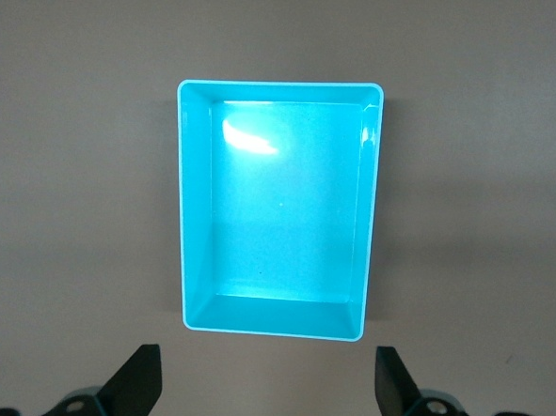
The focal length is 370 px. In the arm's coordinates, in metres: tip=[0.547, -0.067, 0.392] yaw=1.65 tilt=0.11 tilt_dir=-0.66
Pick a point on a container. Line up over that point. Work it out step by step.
Container: pixel (278, 157)
Going straight down, the gripper lands at: (303, 225)
Gap right in the picture: about -0.034 m
Gap up in the picture: about 0.103 m
Picture right, in the arm's axes = (cos(yaw), sin(yaw)) = (cos(1.65), sin(1.65)) = (-0.079, 0.997)
Picture up, in the arm's axes = (-sin(yaw), cos(yaw)) = (-0.997, -0.079)
Move = gap right * picture right + gap up * picture up = -0.034 * (-0.079, 0.997) + 0.103 * (-0.997, -0.079) = (-0.100, -0.042) m
Goal = tip + move = (0.547, -0.067) + (-0.100, -0.042) = (0.447, -0.109) m
Distance to move = sqrt((-0.100)^2 + (-0.042)^2) = 0.108 m
Lined up before moving (within 0.02 m)? 0.108 >= 0.02, so no
